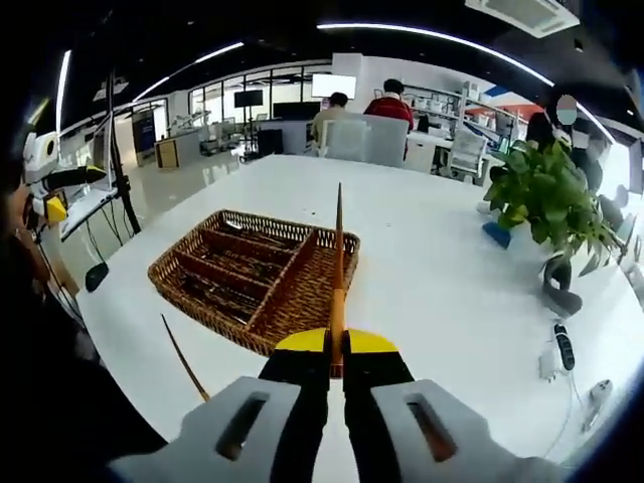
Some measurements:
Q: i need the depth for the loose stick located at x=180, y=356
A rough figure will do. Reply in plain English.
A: Approximately 214 mm.
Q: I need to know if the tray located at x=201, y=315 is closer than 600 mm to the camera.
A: yes
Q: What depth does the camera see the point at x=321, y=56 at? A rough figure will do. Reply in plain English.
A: That's 3871 mm.
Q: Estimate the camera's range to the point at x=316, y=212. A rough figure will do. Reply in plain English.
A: It's roughly 571 mm from the lens.
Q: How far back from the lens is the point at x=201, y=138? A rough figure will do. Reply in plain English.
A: It's 4076 mm away.
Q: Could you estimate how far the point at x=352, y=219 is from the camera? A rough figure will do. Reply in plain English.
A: Approximately 551 mm.
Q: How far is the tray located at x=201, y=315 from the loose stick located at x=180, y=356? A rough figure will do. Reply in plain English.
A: It's about 81 mm.
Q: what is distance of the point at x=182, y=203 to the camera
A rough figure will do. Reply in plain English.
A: It's roughly 608 mm from the lens.
